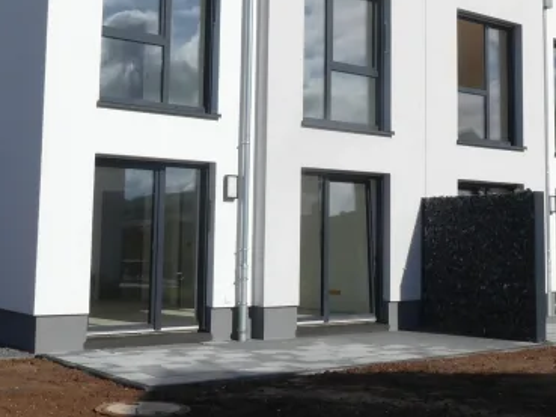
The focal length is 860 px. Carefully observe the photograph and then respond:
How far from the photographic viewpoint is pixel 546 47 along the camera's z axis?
14461 mm

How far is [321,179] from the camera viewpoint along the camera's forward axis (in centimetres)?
1142

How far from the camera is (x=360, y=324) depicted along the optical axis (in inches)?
462

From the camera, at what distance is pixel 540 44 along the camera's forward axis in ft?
45.1

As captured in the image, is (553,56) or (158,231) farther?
(553,56)

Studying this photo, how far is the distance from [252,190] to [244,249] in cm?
73

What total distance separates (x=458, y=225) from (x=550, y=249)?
11.7 feet

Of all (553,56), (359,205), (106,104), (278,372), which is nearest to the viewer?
(278,372)

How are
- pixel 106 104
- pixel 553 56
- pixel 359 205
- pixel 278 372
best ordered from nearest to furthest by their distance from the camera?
pixel 278 372 → pixel 106 104 → pixel 359 205 → pixel 553 56

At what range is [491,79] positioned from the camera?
13463 mm

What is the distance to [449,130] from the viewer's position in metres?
12.5

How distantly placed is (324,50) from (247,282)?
10.9 ft

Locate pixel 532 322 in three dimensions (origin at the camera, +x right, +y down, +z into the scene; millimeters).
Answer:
(3171, 1421, 10626)

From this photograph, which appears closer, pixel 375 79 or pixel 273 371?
pixel 273 371

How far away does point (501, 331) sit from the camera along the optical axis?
11.0 meters

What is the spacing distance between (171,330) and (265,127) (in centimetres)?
272

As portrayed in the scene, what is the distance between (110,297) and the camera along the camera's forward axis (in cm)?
1006

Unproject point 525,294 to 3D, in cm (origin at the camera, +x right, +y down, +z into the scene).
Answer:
(310, 107, 1070)

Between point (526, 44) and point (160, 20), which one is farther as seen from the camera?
point (526, 44)

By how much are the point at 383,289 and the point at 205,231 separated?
278 cm

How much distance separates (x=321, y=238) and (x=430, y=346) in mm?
2078

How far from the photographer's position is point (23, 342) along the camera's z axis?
31.4 ft

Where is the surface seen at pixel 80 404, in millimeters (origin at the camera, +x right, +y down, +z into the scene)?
(-1508, 1497, 6857)
